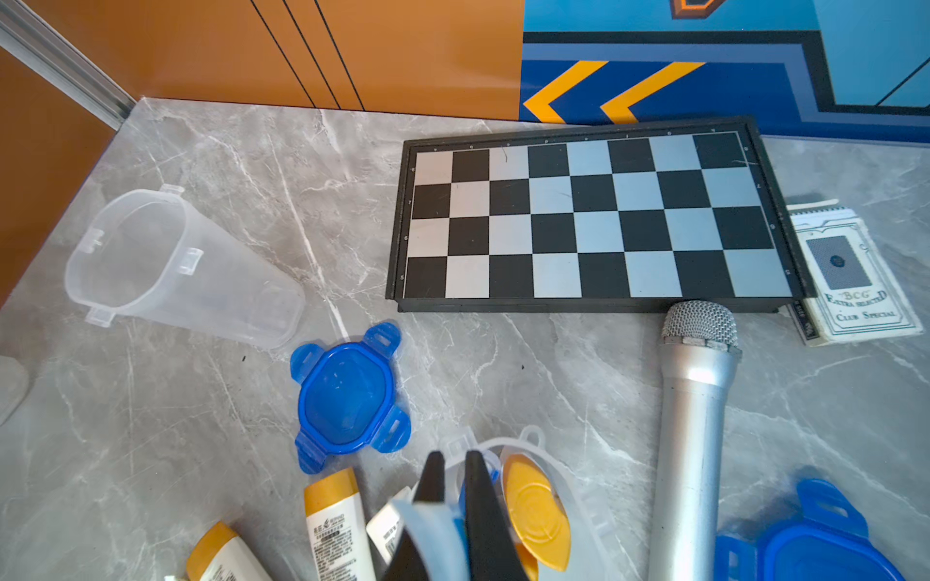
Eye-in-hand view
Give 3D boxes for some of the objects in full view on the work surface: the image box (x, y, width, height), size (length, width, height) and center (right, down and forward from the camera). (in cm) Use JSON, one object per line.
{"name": "blue plastic lid", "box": [291, 322, 119, 152], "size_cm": [9.9, 9.8, 1.5], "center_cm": [-10.1, 8.3, 28.0]}

